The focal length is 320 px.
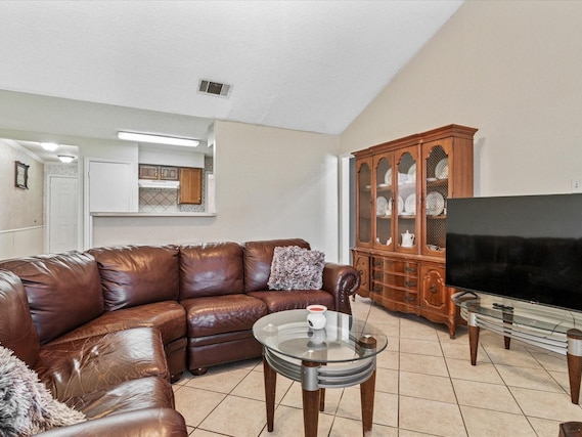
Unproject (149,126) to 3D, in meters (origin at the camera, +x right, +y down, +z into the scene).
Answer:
(-2.04, -1.33, 4.61)

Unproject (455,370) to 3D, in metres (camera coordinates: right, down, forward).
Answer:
(1.20, 1.11, 2.31)

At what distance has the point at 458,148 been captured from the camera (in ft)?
9.92

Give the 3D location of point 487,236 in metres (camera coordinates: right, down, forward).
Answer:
(1.55, 0.15, 2.49)

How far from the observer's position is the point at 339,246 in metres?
5.12

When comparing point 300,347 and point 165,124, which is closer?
point 300,347

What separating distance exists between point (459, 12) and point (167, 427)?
4.29 m

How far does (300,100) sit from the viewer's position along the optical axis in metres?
4.22

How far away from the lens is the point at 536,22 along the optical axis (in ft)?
8.92

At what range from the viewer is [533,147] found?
2.77 meters

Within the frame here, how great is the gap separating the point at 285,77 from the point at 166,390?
11.4 feet

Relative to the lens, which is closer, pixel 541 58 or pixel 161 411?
pixel 161 411

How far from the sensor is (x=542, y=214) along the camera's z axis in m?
2.19

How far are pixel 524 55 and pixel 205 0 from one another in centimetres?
287

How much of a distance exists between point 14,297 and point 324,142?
168 inches

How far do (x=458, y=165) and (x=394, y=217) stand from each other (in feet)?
2.84

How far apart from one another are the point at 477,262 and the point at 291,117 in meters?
3.05

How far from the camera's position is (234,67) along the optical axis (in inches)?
138

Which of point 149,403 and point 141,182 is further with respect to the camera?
point 141,182

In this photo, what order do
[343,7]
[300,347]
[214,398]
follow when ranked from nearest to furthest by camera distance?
[300,347] → [214,398] → [343,7]

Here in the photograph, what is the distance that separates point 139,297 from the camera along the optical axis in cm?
248

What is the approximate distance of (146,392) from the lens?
48.1 inches

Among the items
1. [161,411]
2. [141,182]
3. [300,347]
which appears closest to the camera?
[161,411]
